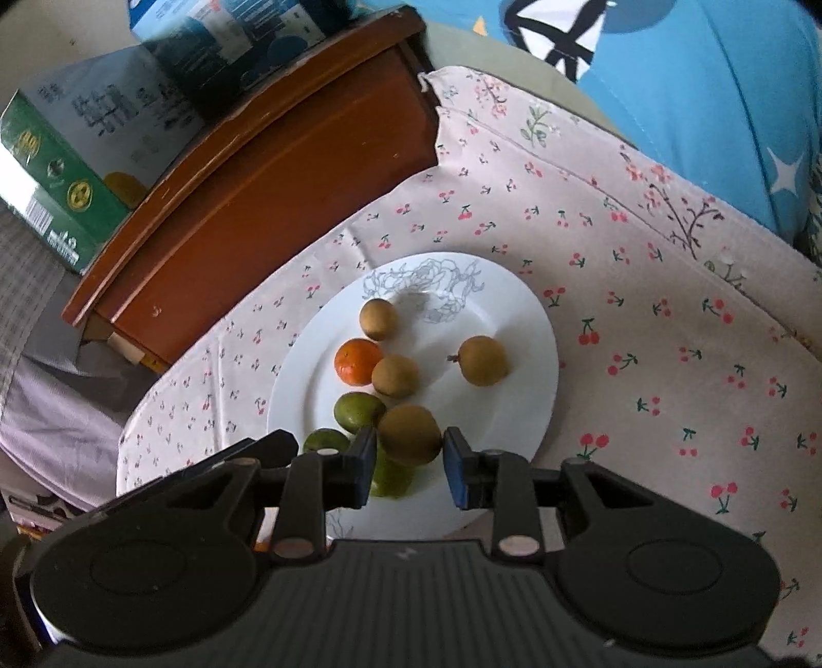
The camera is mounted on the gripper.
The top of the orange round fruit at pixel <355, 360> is 3 cm above the bed.
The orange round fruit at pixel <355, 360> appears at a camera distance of 24 cm.
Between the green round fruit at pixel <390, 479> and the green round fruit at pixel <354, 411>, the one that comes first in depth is the green round fruit at pixel <390, 479>.
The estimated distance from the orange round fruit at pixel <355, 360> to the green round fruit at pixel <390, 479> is 8 cm.
